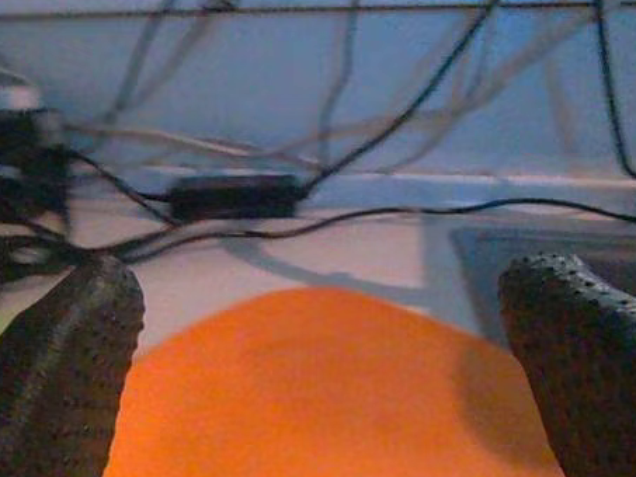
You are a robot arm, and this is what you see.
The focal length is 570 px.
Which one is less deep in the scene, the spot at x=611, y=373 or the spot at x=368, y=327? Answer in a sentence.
It looks like the spot at x=611, y=373 is nearer.
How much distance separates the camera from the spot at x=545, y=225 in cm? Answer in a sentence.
Its depth is about 57.2 centimeters.
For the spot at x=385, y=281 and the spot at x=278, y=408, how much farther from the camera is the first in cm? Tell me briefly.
Close to 16.7 centimeters.
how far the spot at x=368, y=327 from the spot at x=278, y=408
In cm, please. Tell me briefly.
Around 9.0 centimeters.
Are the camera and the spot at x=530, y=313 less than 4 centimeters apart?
Nope.
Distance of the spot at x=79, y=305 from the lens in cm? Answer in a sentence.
It's 7.8 centimeters away.
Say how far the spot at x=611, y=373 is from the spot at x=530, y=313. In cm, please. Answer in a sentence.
It's about 2.1 centimeters.
